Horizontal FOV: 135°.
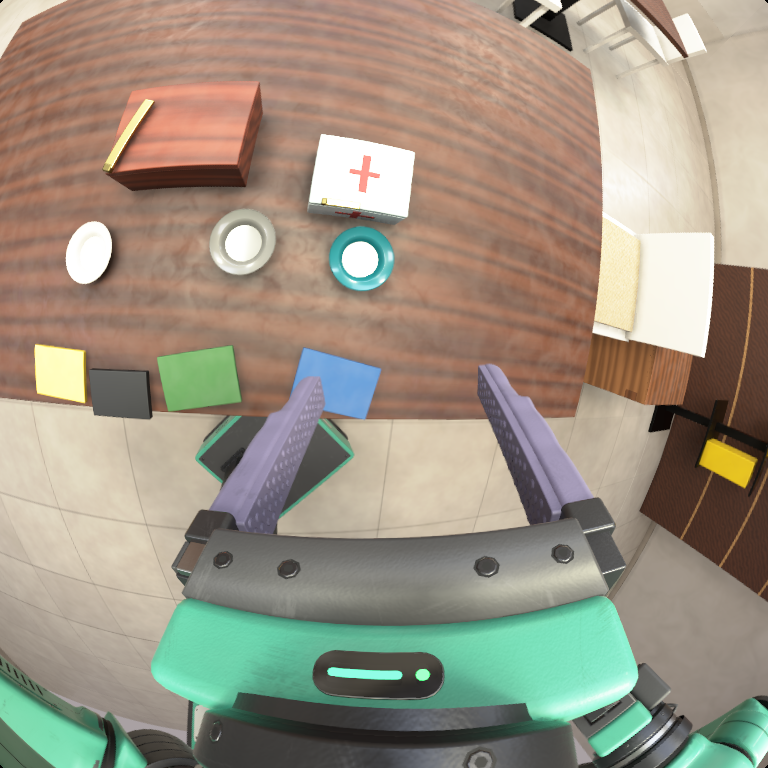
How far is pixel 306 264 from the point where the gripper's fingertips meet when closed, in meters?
0.364

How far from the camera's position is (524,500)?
3.66 inches

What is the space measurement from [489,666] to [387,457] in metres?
1.457

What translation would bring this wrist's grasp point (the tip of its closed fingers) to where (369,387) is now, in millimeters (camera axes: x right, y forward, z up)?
(-32, 359, -5)

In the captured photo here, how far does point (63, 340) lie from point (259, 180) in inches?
16.97

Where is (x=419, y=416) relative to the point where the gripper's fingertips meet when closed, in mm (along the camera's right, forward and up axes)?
(55, 410, -57)

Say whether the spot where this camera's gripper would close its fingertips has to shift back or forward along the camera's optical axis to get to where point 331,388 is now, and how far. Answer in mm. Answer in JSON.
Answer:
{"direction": "forward", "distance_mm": 342}

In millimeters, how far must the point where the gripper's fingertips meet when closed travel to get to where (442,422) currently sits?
1361

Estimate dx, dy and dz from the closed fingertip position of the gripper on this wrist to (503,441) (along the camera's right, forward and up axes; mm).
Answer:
(38, -49, -22)

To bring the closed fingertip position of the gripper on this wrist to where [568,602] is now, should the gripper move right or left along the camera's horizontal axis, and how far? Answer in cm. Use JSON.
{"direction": "right", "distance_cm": 2.3}

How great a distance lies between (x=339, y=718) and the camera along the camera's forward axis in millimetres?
23

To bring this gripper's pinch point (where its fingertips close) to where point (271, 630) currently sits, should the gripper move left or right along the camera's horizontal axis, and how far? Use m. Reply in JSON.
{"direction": "left", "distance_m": 0.027}

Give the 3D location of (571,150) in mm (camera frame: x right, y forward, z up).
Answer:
(427, 521, 532)

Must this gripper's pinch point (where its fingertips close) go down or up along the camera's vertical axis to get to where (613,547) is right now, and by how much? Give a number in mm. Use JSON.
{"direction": "down", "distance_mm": 38}

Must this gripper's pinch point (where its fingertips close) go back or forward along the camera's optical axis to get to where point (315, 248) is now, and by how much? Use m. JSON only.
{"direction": "forward", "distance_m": 0.288}

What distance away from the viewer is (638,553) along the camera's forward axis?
9.347 ft

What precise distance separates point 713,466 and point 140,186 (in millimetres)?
3215

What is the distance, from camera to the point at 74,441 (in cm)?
101.4

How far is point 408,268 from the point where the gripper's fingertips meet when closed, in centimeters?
38.5

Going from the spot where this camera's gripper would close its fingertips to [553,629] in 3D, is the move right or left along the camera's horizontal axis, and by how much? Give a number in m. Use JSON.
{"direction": "right", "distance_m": 0.018}
